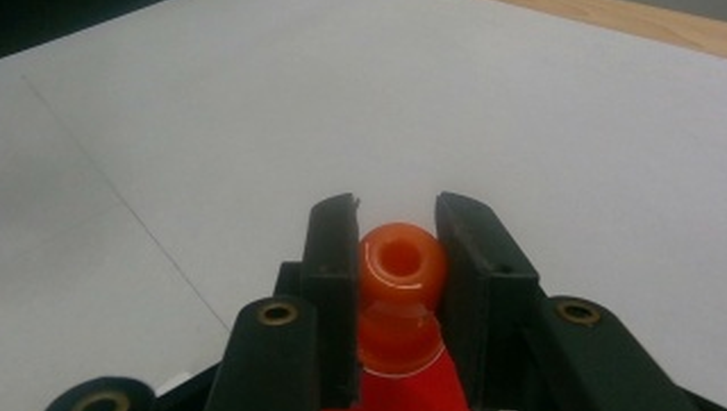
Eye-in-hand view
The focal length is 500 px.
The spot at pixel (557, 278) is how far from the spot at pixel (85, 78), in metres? 0.327 metres
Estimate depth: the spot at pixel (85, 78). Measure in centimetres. 33.7 centimetres
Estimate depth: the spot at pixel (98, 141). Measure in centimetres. 27.8 centimetres
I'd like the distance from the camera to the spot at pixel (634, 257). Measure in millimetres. 186 millimetres
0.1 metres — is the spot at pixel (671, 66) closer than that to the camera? nope
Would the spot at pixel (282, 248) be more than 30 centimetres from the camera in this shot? nope
